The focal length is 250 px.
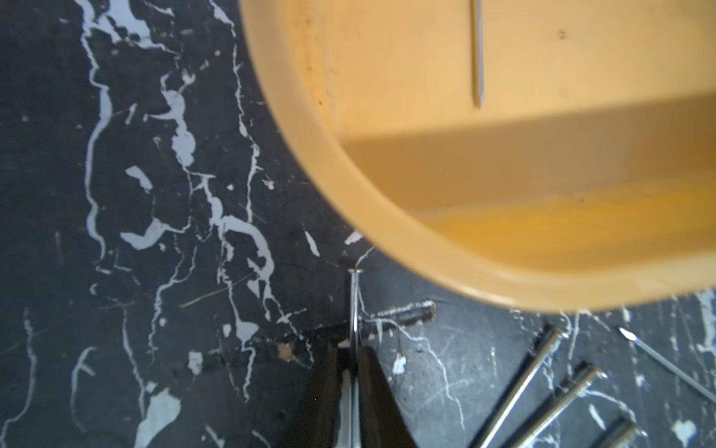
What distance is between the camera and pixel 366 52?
97 mm

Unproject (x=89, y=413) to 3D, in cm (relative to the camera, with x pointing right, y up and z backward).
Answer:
(-8.9, -6.2, -8.5)

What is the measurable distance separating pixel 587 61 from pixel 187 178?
0.543ft

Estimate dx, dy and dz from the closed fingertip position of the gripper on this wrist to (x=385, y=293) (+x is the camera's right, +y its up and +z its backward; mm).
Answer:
(13, 24, -1)

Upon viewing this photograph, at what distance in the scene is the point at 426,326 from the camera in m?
0.097

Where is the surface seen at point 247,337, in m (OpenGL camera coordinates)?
(-0.037, -0.040, -0.091)

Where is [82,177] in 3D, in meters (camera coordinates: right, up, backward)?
(-0.094, 0.014, -0.088)

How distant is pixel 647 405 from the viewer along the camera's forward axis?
0.346ft

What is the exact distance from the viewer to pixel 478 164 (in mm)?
100

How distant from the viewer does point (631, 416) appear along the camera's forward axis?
0.104 metres

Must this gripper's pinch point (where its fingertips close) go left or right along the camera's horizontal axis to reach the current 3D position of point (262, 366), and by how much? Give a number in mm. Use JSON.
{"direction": "left", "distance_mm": 32}

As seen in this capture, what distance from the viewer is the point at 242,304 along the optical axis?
0.299 feet

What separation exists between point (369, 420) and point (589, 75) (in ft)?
0.481

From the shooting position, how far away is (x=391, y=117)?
3.83 inches

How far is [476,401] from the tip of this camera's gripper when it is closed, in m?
0.052

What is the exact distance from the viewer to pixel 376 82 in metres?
0.097

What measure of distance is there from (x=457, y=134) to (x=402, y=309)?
0.222 feet

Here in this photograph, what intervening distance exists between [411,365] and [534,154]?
93mm

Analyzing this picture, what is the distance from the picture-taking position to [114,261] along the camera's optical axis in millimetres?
88

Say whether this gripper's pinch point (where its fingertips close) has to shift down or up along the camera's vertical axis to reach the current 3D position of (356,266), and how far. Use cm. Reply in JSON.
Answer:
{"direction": "up", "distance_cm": 3.4}

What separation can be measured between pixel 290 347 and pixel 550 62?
0.148 meters

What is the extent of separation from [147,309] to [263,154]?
66 mm
